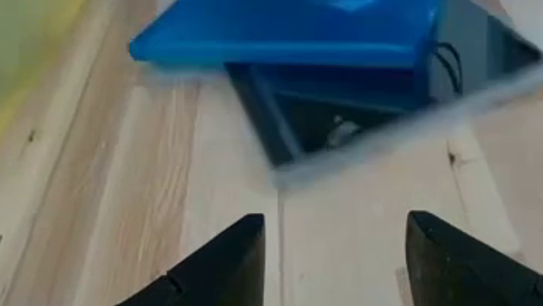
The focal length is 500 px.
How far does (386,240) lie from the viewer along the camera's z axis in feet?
0.639

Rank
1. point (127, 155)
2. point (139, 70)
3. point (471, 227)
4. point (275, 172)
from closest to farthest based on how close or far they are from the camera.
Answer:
point (471, 227), point (275, 172), point (127, 155), point (139, 70)

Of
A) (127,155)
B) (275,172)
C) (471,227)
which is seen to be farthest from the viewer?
(127,155)

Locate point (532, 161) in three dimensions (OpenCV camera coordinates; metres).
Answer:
(0.109, 0.004, 0.202)

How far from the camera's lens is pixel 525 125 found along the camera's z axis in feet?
0.711

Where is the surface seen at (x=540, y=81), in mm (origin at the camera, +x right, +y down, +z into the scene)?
(130, -35, 234)

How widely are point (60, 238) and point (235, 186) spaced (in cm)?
8.6

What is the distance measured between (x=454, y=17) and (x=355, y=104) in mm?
88

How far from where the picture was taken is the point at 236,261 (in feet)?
0.265

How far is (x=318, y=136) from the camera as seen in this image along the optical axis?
0.241m

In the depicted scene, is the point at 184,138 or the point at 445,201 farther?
the point at 184,138

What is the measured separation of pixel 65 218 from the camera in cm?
24.7

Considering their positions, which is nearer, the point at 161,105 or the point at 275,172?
the point at 275,172

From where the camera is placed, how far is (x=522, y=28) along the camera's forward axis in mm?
266

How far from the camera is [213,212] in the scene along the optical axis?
227mm

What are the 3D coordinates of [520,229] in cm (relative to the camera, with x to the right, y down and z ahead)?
(9.4, 2.9, 18.3)

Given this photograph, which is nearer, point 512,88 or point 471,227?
point 471,227

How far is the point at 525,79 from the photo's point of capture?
0.237 meters

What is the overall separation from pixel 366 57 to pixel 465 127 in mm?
61

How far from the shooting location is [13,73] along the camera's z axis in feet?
1.063

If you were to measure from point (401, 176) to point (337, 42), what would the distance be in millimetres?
84

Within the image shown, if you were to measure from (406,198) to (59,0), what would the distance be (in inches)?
11.99

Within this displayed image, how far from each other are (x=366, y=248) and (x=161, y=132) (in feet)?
0.449
